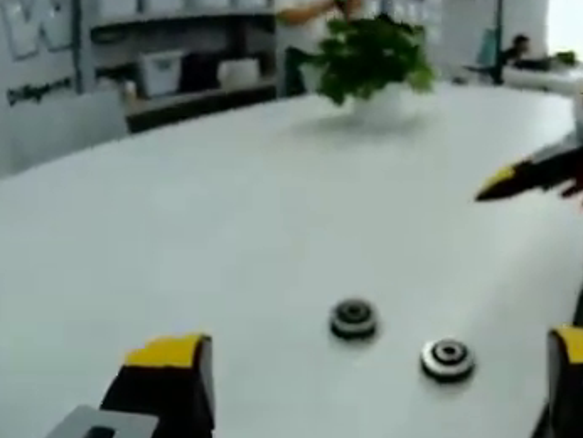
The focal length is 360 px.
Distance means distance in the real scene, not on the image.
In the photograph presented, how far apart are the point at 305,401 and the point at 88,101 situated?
103.8cm

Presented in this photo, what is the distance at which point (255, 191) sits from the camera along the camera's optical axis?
528 millimetres

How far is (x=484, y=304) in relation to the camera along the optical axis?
294 millimetres

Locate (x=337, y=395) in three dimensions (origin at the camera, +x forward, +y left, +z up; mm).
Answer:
(243, -28, -131)

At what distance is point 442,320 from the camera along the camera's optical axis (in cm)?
28.8

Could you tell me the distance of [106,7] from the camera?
1145 millimetres

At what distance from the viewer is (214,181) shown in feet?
1.87

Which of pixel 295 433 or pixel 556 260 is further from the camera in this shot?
pixel 556 260

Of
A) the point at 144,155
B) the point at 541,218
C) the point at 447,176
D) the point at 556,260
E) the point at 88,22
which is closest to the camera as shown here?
the point at 556,260

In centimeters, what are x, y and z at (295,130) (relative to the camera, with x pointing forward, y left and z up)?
(75.7, -0.6, 18.9)

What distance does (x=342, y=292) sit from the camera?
33.7 centimetres

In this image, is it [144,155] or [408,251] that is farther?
[144,155]

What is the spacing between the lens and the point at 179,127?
2.781 ft

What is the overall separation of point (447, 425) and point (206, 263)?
0.937 feet

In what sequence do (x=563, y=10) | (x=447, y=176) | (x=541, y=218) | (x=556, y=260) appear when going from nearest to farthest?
(x=556, y=260)
(x=541, y=218)
(x=447, y=176)
(x=563, y=10)

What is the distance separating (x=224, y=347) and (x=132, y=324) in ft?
0.33

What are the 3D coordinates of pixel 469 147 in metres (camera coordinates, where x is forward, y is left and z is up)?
(0.617, -0.339, 0.134)

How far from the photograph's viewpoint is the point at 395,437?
0.21 m

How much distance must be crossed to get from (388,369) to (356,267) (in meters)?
0.13

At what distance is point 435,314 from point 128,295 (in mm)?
305

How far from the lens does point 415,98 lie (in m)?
0.95

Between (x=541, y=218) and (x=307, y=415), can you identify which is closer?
(x=307, y=415)

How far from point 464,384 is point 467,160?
44.6 cm
